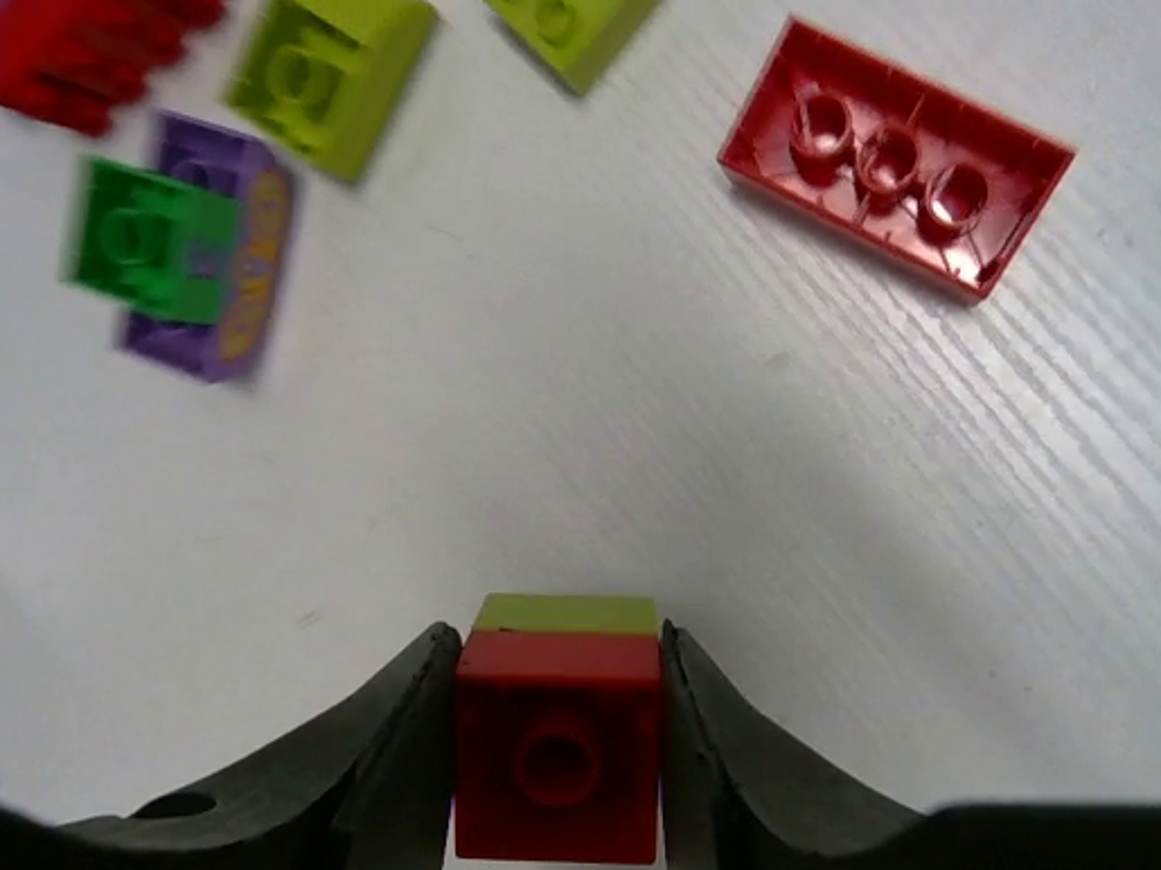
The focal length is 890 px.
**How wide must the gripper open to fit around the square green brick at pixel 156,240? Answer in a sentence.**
I'd estimate 1.4 inches.

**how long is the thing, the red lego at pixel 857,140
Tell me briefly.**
2.4 inches, roughly.

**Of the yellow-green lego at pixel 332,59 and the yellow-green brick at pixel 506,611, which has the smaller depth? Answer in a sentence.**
The yellow-green brick is closest.

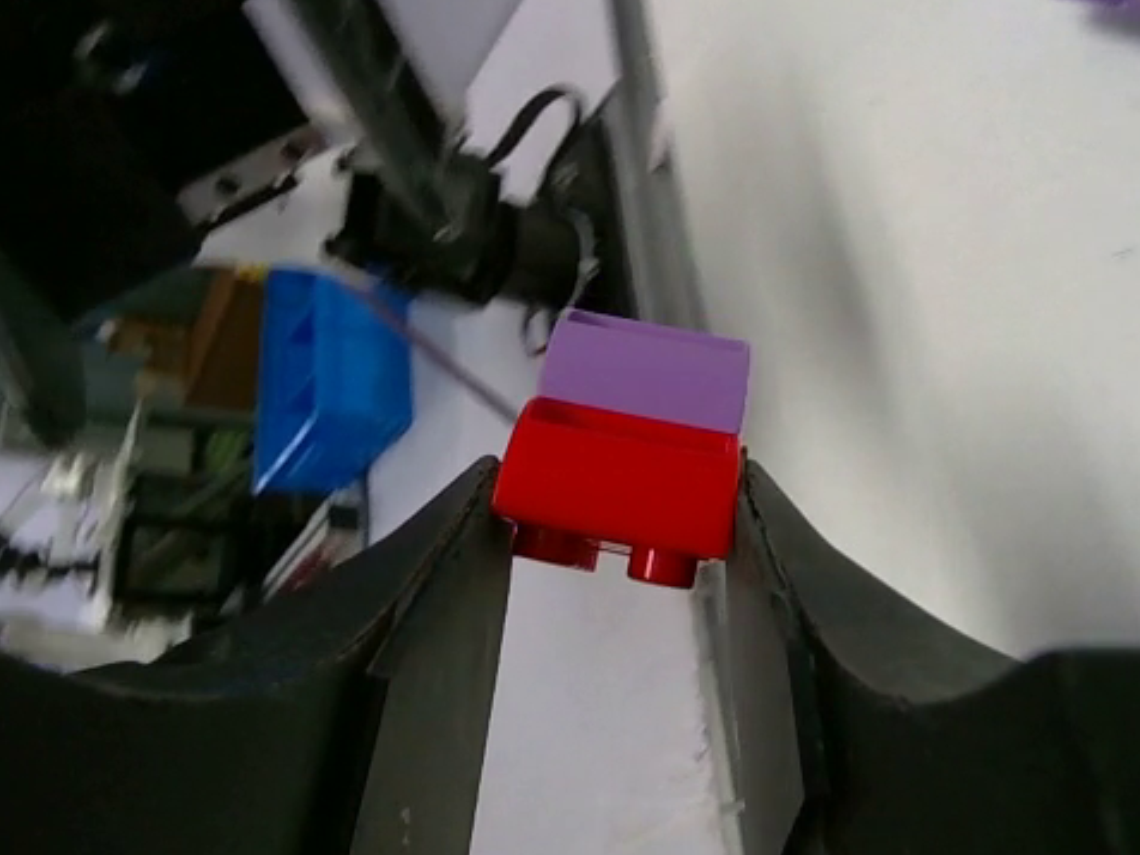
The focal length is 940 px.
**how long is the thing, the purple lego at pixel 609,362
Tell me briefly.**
1.2 inches, roughly.

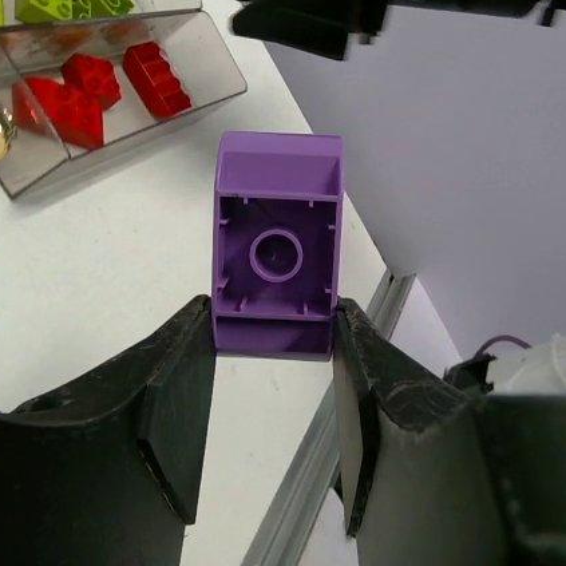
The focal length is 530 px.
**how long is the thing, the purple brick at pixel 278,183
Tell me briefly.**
2.3 inches, roughly.

